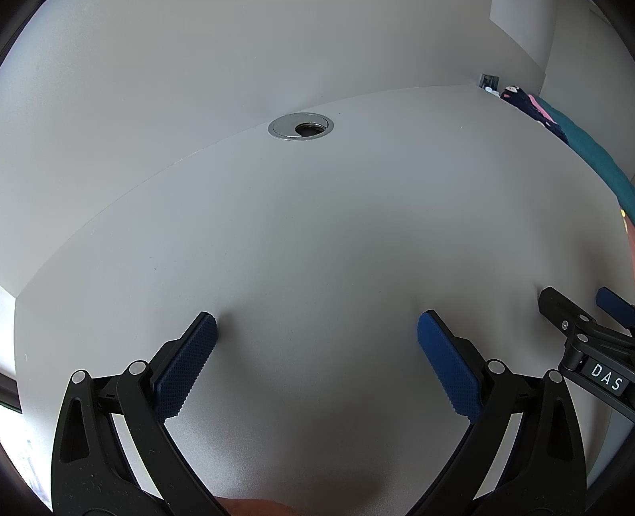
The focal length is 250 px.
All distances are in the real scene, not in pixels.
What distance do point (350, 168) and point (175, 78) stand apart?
0.168 metres

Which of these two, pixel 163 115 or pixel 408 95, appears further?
pixel 408 95

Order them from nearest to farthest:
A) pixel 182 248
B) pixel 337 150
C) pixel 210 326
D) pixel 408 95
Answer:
pixel 210 326 < pixel 182 248 < pixel 337 150 < pixel 408 95

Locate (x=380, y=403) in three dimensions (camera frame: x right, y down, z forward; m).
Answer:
(0.029, 0.066, 0.096)

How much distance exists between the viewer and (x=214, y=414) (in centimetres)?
9.1

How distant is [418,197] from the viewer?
0.168 meters

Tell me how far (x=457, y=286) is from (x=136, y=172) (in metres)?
0.267

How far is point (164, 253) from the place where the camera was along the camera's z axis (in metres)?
0.140

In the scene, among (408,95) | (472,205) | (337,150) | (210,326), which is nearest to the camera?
(210,326)

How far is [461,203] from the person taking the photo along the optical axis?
0.166 metres

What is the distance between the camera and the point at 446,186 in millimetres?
177

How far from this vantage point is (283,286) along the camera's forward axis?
0.129 meters

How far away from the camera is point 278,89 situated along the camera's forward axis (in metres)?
0.209

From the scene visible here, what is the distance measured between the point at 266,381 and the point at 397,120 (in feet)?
0.910

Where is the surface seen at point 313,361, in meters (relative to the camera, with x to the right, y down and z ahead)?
(-0.002, 0.048, 0.107)

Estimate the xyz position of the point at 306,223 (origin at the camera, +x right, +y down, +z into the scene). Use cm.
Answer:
(-0.7, -2.1, 15.2)

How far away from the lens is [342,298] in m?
0.125

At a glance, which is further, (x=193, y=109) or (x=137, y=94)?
(x=193, y=109)

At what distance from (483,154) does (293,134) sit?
210 mm

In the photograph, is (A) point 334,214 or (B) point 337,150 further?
(B) point 337,150

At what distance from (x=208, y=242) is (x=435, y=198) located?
162 millimetres

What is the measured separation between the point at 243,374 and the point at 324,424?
4.4cm

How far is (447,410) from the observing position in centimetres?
9.1
